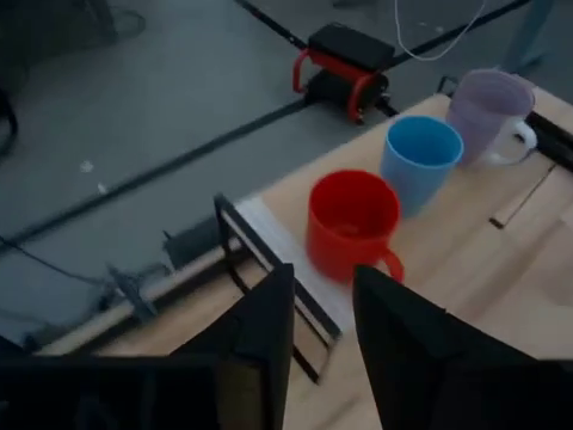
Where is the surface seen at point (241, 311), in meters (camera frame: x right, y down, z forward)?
(-0.009, 0.019, 0.075)

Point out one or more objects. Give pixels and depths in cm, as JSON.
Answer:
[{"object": "red mug", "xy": [351, 225], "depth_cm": 42.0}]

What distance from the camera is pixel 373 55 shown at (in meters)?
1.83

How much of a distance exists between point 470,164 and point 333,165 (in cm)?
18.5

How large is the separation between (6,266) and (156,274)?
0.58 m

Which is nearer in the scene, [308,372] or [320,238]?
[320,238]

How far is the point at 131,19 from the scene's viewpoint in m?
2.52

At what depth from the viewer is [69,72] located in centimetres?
216.7

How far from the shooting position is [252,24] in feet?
8.28

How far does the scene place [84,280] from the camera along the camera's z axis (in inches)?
55.63

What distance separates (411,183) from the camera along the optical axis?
0.40 m

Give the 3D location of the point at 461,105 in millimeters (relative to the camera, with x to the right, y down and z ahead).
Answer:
(209, -130, 456)

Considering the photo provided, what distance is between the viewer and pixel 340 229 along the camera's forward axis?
42.3 centimetres

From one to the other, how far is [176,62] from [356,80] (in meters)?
1.08

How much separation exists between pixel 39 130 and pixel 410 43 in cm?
220.9

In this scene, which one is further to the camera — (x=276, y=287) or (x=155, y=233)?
(x=155, y=233)

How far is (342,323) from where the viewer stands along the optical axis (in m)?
0.38

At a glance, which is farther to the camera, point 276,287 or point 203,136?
point 203,136
